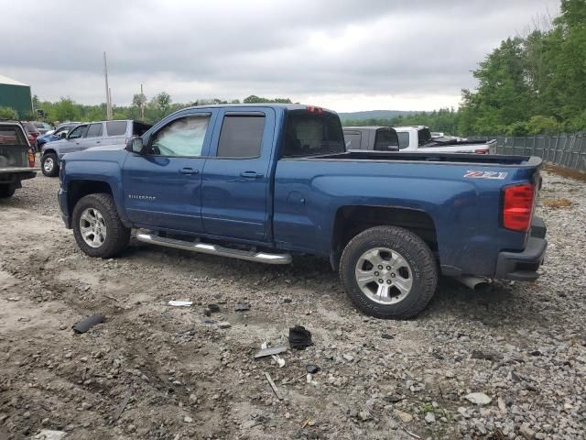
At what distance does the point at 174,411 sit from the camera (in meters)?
3.03

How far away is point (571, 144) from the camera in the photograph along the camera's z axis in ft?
71.9

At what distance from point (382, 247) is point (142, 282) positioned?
282 cm

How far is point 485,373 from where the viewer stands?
349 centimetres

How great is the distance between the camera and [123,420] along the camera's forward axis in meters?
2.93

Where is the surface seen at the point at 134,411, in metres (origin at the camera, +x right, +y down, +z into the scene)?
(-1.01, 1.21, 3.02)

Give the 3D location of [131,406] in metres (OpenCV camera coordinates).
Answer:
(-1.04, 1.20, 3.07)

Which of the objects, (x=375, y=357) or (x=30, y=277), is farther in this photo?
(x=30, y=277)

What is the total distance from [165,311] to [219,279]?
40.2 inches

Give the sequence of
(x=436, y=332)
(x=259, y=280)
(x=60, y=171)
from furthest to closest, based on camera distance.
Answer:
(x=60, y=171), (x=259, y=280), (x=436, y=332)

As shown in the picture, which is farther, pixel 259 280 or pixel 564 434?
pixel 259 280

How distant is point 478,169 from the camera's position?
3.86 meters

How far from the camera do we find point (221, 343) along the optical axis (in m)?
3.96

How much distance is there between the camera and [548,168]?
75.3 ft

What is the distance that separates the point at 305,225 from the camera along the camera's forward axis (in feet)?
15.4

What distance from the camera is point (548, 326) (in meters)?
4.27

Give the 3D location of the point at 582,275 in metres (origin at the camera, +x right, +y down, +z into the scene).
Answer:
(3.44, 0.66, 5.64)

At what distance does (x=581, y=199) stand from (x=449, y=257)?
10181mm

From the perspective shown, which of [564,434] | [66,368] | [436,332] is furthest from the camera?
[436,332]

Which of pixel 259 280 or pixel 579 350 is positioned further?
pixel 259 280

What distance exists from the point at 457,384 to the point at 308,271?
2.70 meters

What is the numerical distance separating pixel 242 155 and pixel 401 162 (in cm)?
179

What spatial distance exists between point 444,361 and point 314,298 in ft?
5.37
